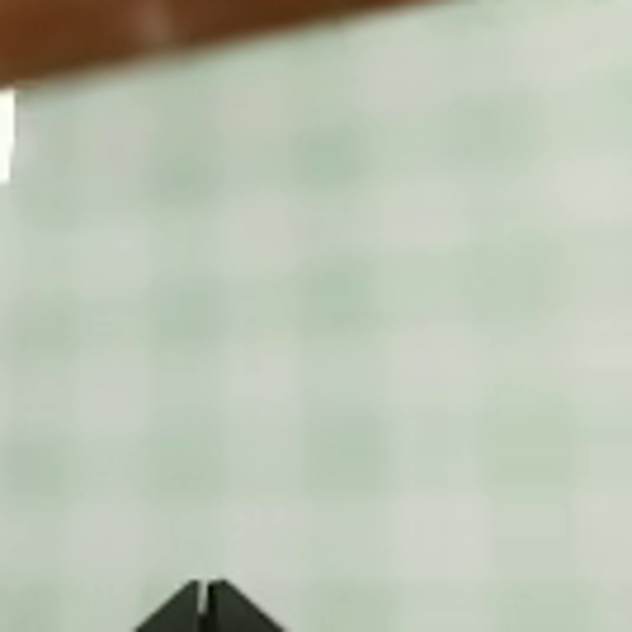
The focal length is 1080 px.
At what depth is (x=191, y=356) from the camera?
1.710 feet

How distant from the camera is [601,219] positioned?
1.603 ft

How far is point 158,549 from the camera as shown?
491mm

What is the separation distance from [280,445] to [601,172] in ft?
0.607

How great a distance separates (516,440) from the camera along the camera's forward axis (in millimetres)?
473

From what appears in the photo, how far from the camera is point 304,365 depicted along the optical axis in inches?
19.98

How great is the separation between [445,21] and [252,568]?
0.274 meters

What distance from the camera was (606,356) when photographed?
47.3 centimetres

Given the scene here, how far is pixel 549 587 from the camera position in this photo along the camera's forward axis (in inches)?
17.62

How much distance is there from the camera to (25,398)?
528mm

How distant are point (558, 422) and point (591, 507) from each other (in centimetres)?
3.8

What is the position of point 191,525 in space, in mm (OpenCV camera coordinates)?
(-57, 97, 492)

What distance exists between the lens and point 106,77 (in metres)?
0.584

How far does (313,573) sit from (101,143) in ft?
0.831

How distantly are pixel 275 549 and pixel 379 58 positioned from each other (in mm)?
242

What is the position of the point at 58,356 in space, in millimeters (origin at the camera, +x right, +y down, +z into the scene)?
(-129, 20, 533)

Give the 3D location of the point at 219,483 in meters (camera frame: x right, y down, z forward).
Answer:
(-0.045, 0.078, 0.497)

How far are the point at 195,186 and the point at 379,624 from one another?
23.4 centimetres
